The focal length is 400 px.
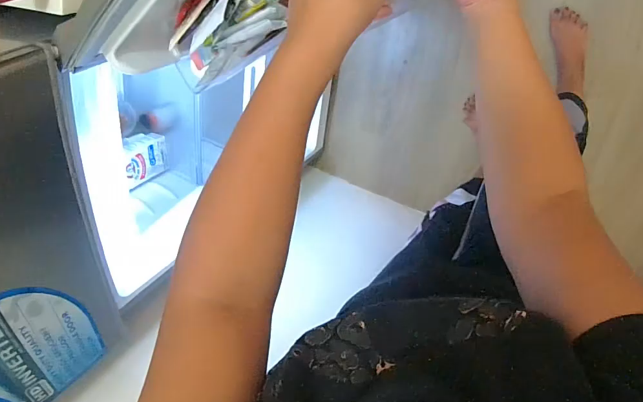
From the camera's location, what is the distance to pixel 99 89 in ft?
2.019

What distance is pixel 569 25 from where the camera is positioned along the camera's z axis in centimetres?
78.7

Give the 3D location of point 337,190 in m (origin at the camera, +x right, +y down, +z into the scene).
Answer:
(0.055, -0.035, 1.330)

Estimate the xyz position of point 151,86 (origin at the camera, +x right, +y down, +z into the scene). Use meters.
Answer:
(-0.509, -0.329, 1.069)

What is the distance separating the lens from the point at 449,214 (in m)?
0.754

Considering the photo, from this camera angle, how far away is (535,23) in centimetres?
83.7

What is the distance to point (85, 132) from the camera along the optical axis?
2.087 ft

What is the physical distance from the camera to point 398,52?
3.587ft

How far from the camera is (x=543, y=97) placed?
28.8 cm

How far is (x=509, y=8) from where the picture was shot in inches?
11.85

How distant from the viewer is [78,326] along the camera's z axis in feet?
1.702

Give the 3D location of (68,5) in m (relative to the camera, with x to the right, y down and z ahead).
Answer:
(-0.300, -0.218, 0.352)
